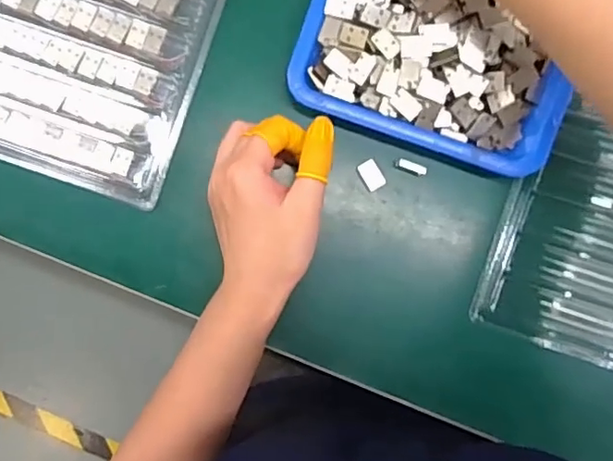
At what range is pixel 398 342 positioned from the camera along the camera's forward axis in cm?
40.3

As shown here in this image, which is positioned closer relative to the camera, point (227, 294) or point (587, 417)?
point (227, 294)

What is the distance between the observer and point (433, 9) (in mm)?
371

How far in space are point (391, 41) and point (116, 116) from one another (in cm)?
18.5

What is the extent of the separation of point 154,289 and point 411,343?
18.3cm

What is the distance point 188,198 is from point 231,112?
6.7 centimetres

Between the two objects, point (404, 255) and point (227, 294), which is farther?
point (404, 255)

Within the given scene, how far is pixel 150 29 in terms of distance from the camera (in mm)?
374

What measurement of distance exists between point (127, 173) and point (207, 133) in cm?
6.3

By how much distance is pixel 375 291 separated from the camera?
405mm

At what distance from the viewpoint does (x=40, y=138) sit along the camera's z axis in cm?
36.3

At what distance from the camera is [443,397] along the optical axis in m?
0.400

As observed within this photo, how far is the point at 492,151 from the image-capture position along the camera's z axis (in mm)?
389

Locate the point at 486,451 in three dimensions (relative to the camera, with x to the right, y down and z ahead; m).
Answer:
(0.092, 0.116, 0.311)

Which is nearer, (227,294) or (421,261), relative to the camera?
(227,294)

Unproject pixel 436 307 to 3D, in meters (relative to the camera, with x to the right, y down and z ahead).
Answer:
(0.087, 0.053, 0.405)

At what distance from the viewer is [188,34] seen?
0.381m

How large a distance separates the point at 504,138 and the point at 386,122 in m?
0.080

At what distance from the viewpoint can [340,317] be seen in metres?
0.405

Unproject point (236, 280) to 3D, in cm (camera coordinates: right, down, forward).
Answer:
(-4.5, 3.1, 35.0)

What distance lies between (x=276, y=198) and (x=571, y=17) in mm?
170
